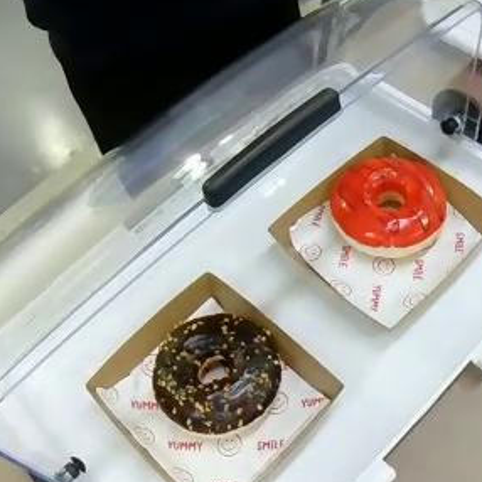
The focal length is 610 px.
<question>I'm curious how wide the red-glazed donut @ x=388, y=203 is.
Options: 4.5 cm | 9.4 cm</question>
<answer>9.4 cm</answer>
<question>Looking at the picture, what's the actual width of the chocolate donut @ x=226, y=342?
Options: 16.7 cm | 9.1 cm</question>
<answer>9.1 cm</answer>
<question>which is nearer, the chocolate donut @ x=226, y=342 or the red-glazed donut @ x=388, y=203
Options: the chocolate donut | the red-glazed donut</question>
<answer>the chocolate donut</answer>
